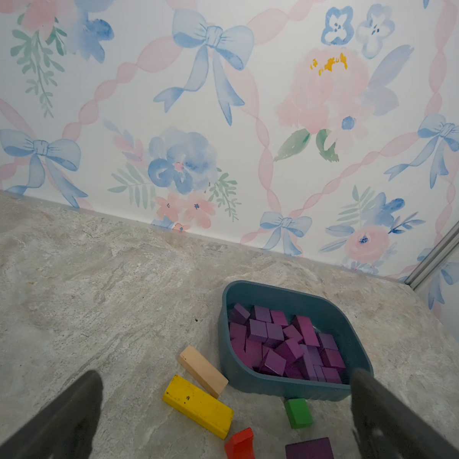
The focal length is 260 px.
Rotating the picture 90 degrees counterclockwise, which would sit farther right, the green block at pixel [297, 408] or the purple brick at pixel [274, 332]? the green block
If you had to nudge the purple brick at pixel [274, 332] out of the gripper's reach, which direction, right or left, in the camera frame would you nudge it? right
